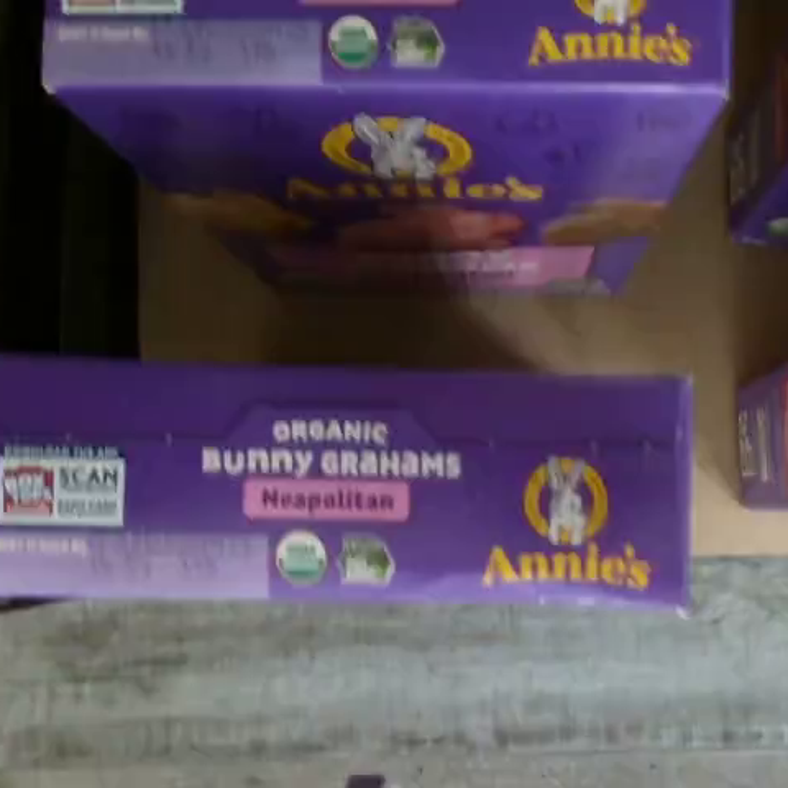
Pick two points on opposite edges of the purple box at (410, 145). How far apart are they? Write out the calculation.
Real span ~ 13.5 cm
Edges: (114, 145), (698, 145)
Apparent span = 698 - 114 = 584 px
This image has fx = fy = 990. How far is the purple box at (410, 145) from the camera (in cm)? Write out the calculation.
Distance from the camera = focal length * real span / apparent span = 990 * 13.5 / 584 = 22.9 cm
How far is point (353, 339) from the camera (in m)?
0.397
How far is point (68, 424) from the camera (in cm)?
19.1
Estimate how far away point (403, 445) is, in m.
0.187
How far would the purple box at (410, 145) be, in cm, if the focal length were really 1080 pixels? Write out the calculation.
Distance from the camera = focal length * real span / apparent span = 1080 * 13.5 / 584 = 25.0 cm
